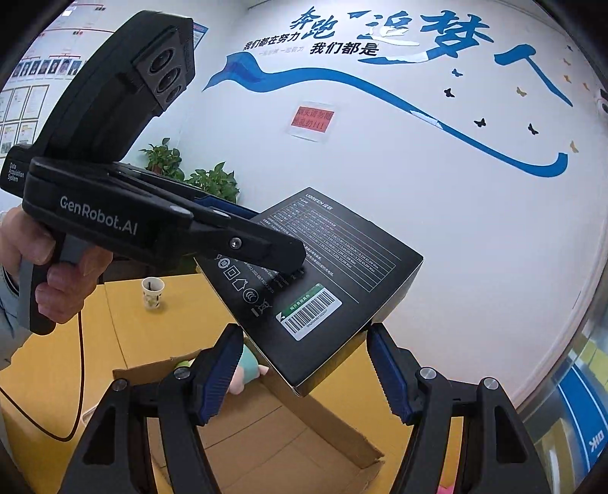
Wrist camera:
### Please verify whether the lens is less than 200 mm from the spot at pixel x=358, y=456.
No

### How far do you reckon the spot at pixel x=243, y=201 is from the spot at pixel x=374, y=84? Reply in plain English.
Roughly 933 mm.

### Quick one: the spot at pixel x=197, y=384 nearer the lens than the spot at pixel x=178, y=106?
Yes

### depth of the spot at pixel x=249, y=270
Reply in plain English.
Estimated at 124 mm.

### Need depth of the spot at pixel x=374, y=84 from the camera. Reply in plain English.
Somewhere near 767 mm.

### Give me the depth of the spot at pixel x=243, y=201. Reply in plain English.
Maybe 1275 mm.

